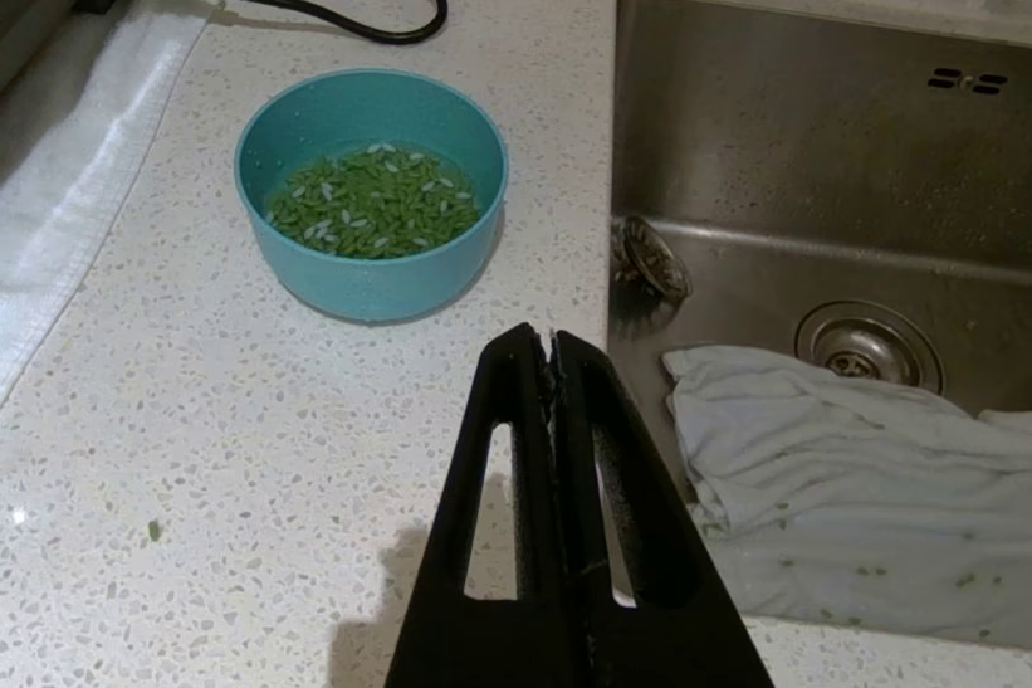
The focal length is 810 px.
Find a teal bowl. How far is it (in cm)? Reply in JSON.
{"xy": [356, 108], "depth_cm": 34.6}
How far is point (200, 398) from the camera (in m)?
0.33
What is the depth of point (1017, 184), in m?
0.54
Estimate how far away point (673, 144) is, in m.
0.55
